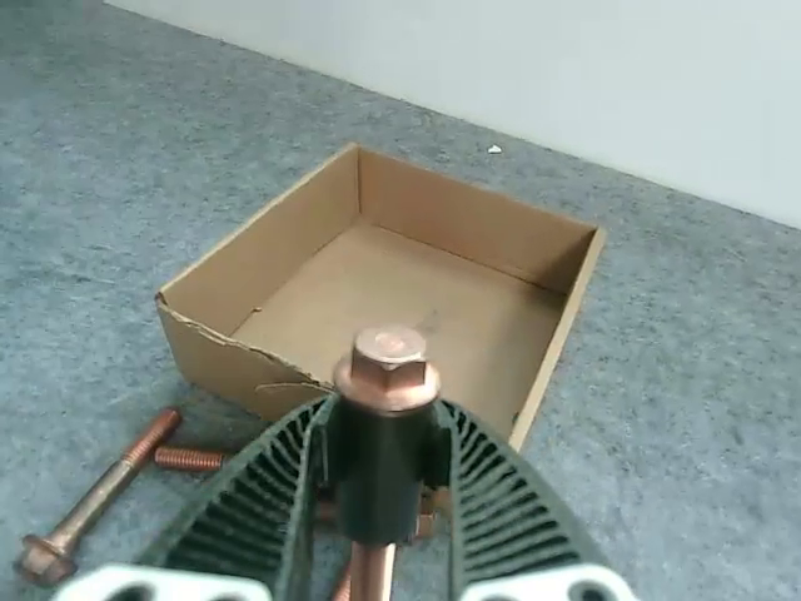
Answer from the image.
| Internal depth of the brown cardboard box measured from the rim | 51 millimetres |
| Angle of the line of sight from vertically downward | 46° |
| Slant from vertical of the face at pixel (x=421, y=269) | 90° |
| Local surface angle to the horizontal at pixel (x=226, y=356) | 87° |
